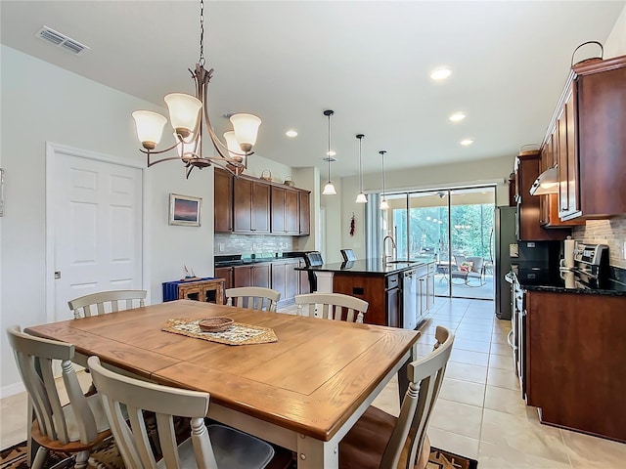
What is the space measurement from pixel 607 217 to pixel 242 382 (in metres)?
2.76

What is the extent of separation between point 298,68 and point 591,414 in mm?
3366

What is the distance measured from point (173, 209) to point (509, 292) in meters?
4.92

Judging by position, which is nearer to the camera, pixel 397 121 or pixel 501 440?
pixel 501 440

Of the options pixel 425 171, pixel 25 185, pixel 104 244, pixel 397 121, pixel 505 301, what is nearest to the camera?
pixel 25 185

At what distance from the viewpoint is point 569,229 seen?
3.97m

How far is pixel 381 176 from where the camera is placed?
24.5 ft

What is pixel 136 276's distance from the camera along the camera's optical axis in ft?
12.1

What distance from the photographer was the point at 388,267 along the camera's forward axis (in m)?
4.01

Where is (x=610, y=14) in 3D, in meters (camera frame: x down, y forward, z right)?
(-1.50, 2.25, 2.02)

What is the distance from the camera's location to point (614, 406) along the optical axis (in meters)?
2.01

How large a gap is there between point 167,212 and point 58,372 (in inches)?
74.2

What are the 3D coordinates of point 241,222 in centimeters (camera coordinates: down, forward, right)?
(-20, 552, -120)

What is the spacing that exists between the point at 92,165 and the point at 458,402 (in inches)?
156

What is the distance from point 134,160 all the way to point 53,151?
0.75 m

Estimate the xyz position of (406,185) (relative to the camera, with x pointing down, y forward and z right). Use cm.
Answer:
(-107, 715, 202)

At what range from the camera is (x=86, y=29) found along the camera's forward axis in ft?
8.11

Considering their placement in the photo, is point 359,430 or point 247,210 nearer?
point 359,430

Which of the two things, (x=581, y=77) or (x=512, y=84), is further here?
(x=512, y=84)

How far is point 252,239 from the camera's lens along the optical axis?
6281 mm

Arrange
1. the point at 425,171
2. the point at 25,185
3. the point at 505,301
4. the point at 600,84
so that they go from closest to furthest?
1. the point at 600,84
2. the point at 25,185
3. the point at 505,301
4. the point at 425,171

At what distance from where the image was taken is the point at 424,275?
190 inches

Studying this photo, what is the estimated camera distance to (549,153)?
3.21 metres
